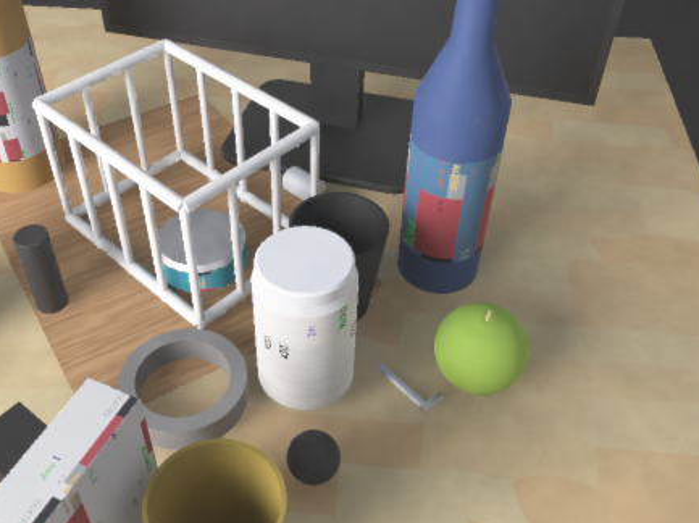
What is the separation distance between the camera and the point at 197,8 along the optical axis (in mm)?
824

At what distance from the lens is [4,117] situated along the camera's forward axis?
0.75 meters

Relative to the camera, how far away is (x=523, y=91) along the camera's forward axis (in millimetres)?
798

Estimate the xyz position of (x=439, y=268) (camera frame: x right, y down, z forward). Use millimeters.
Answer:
(80, 6, 709)

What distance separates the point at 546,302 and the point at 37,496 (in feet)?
1.57

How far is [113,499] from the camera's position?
44.9 centimetres

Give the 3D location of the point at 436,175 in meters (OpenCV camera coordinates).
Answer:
(0.070, -0.070, 0.639)

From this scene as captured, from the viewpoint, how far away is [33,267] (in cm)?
65.2

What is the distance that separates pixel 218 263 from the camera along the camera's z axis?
70.0cm

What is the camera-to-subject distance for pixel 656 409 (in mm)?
649

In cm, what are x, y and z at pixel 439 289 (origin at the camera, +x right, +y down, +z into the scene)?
(8.2, 2.6, 72.7)

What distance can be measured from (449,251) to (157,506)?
0.34 m

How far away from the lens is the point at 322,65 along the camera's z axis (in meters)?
0.85

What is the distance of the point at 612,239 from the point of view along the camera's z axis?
0.79m
